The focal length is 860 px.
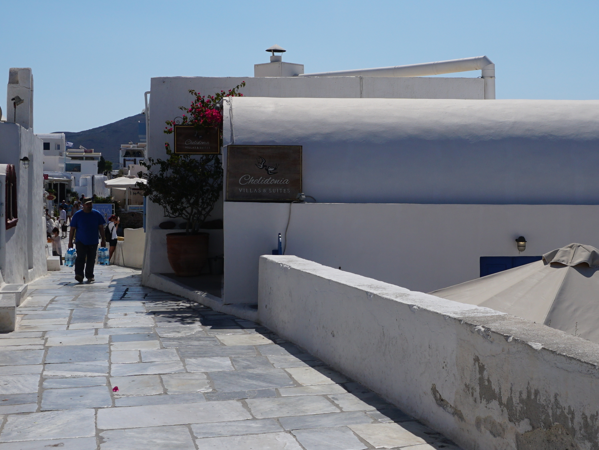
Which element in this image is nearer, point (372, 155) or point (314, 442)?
point (314, 442)

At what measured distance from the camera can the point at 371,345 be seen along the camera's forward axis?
21.3ft

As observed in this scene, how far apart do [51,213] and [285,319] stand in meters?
29.2

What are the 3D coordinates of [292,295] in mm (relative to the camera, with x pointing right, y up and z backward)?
(-57, -708, -8774)

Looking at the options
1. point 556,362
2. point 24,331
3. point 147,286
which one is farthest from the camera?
point 147,286

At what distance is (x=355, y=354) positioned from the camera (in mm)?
6834

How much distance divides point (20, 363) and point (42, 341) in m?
1.13

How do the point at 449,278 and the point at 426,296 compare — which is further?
the point at 449,278

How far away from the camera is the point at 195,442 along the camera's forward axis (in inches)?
209

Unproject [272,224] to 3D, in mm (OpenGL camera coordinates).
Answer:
(-334, 9, -11612)

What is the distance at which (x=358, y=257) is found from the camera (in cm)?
1187

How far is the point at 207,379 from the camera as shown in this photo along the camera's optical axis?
23.2ft

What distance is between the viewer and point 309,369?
7396mm

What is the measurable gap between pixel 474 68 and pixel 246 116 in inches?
255

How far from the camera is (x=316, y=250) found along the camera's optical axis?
11745mm

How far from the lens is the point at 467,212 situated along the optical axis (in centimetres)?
1195

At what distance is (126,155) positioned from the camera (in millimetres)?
66848

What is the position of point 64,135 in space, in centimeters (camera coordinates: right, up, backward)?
(-2150, 837, -8204)

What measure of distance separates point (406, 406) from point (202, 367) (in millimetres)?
2348

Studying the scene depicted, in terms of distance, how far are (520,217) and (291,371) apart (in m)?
5.81

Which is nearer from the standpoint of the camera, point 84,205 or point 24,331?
point 24,331

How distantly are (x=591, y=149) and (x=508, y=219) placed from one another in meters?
1.74

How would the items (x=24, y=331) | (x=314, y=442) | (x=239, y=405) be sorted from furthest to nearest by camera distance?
1. (x=24, y=331)
2. (x=239, y=405)
3. (x=314, y=442)
